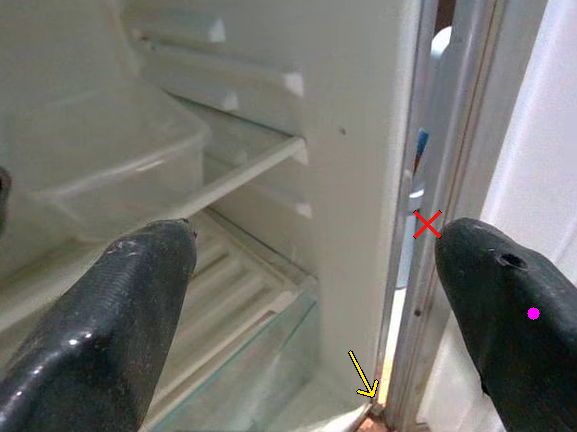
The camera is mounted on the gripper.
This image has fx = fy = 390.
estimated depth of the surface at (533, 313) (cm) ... 6.4
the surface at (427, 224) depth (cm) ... 31.7
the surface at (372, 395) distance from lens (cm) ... 55.7
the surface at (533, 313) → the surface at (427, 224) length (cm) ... 26.4
